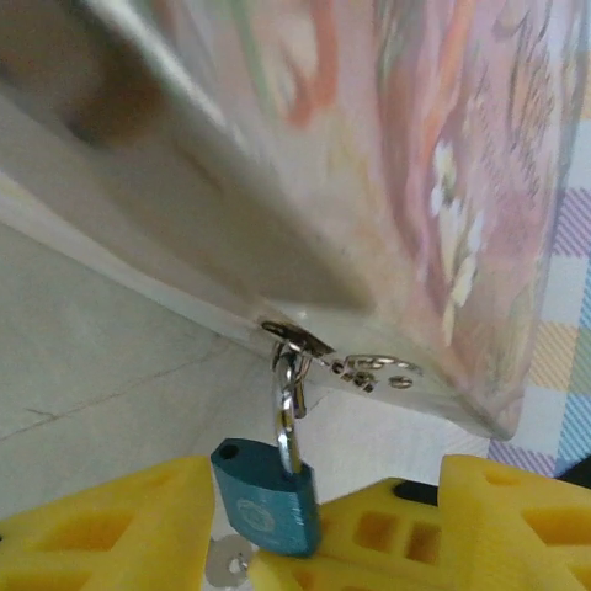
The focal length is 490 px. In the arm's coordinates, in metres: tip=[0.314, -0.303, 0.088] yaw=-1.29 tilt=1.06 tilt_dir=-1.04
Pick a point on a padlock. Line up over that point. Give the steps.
Padlock: pixel (265, 499)
Where the gripper would land: (97, 402)
Offset right in the image ≈ 0.005 m
Offset up in the image ≈ -0.014 m
Image right, in the arm's axes = (cos(yaw), sin(yaw)) = (cos(-1.29), sin(-1.29)) = (0.277, -0.961)
Image up, in the arm's axes = (-sin(yaw), cos(yaw)) = (0.961, 0.277)
Move = offset right × image right + offset up × image up = 0.005 × (0.277, -0.961) + (-0.014) × (0.961, 0.277) = (-0.012, -0.009) m
Goal = tip + move = (0.314, -0.303) + (-0.012, -0.009) = (0.302, -0.312) m
Distance to move = √((-0.012)² + (-0.009)²) = 0.015 m
Lined up to begin with (within 0.02 m)? 0.015 < 0.02, so yes
